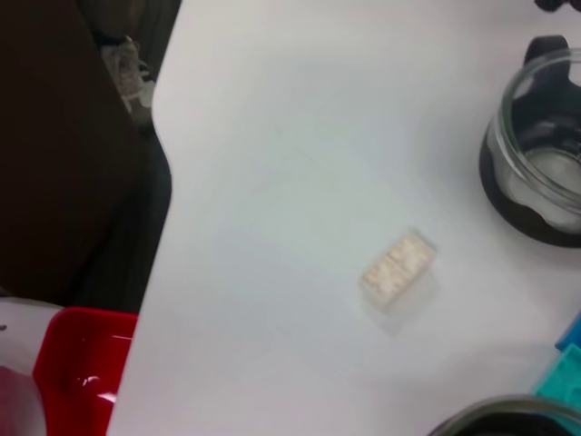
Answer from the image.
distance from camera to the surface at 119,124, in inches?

Looks like 39.5 in.

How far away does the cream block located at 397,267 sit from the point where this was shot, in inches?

It's roughly 10.0 in from the lens.

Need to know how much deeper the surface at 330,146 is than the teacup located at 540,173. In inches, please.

2.7 in behind.

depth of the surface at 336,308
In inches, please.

9.8 in.

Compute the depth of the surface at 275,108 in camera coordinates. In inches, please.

11.7 in from the camera.

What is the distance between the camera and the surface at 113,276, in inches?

It's 42.1 in away.

